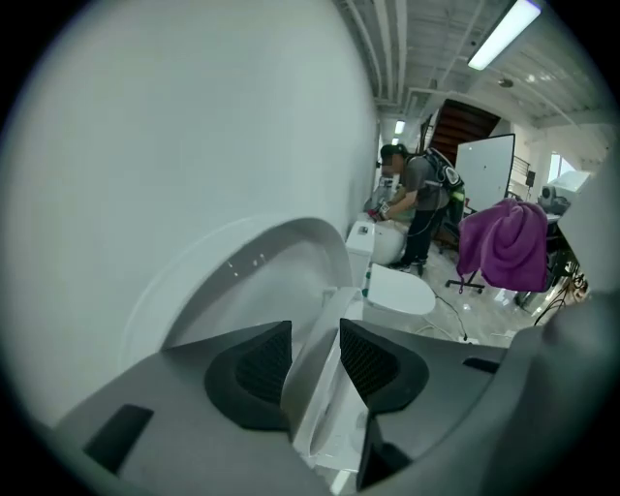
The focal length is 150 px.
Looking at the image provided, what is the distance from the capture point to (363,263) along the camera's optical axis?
65.2 cm

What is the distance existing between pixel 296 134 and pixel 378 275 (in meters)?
0.916

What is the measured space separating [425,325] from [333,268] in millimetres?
1312

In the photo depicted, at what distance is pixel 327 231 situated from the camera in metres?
0.202

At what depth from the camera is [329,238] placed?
22.1 centimetres

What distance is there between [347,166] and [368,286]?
1.021 meters

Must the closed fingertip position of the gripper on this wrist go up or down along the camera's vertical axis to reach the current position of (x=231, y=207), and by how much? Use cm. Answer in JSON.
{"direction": "up", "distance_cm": 16.8}

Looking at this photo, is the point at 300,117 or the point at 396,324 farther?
the point at 396,324

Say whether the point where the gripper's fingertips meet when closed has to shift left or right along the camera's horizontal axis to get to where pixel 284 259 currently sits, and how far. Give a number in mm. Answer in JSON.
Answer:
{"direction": "left", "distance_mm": 48}

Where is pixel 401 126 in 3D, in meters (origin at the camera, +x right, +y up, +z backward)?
(2.243, 3.176, -2.839)

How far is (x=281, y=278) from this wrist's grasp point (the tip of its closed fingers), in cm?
9.5

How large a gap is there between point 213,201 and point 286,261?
0.293 m

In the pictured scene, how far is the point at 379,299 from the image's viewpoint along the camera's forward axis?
0.751 meters

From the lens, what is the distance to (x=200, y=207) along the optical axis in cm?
29.5

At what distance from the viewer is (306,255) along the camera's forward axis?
220 millimetres

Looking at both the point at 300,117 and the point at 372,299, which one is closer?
the point at 300,117

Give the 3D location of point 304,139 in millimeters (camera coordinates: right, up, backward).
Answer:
(-50, 509, -591)

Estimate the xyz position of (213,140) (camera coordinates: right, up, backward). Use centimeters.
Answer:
(-25.0, 26.4, -27.0)

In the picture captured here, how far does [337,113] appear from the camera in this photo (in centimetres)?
79.7

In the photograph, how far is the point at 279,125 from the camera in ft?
1.440

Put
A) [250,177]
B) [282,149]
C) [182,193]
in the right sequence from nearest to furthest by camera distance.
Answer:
[182,193], [250,177], [282,149]

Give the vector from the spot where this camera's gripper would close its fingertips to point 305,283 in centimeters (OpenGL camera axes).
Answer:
(-2.4, -0.4, -12.3)

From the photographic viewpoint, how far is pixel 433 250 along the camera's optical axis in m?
1.992

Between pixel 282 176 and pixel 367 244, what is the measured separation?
47.0cm

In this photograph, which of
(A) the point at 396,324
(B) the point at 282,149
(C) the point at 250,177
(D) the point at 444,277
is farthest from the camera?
(D) the point at 444,277

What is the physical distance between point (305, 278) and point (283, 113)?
1.971 feet

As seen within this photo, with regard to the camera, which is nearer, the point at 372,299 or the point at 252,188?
the point at 252,188
